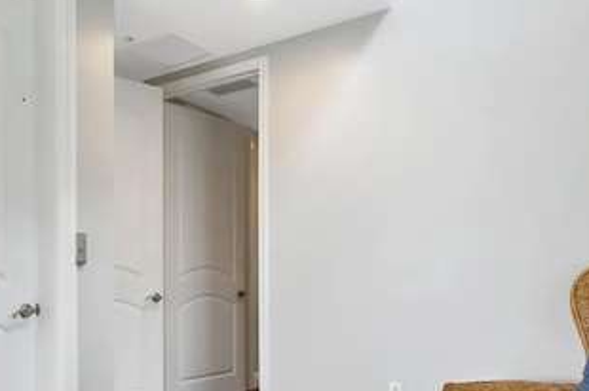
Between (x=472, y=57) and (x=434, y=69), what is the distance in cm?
16

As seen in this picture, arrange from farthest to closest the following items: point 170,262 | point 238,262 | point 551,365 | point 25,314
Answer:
point 238,262 > point 170,262 > point 551,365 > point 25,314

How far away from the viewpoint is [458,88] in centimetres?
283

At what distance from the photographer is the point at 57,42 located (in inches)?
88.6

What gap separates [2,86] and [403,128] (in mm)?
1850

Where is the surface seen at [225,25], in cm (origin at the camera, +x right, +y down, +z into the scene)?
(-38, -88, 301)

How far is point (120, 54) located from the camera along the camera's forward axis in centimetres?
338

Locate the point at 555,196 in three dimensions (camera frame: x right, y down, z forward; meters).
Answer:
(1.05, 0.02, 2.61)

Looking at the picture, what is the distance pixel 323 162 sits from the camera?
3120 millimetres

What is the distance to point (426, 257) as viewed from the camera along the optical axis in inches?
111

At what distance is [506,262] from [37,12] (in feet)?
7.49

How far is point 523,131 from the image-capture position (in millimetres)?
2689

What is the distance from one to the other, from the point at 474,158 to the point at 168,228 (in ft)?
6.13

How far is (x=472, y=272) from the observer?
2729mm

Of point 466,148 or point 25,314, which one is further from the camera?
point 466,148

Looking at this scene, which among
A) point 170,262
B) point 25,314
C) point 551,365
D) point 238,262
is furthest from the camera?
point 238,262

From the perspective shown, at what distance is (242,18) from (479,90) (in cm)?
117

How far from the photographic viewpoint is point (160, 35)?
122 inches

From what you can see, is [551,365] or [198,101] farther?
[198,101]

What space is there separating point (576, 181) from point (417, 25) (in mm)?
1011

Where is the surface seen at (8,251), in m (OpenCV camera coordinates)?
(-1.14, 0.22, 2.09)

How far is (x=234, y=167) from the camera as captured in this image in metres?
4.37
